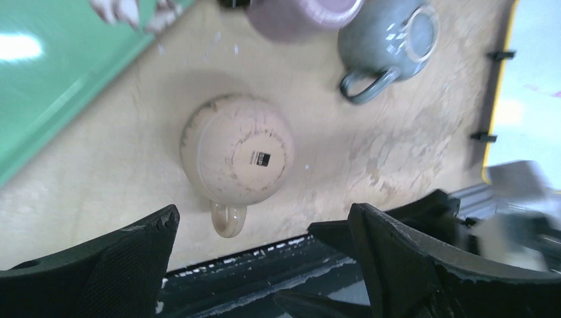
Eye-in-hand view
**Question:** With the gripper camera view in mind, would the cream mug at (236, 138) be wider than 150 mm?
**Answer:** no

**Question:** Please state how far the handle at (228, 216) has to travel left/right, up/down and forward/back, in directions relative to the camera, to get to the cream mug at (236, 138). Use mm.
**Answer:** right: 15 / up: 68 / back: 47

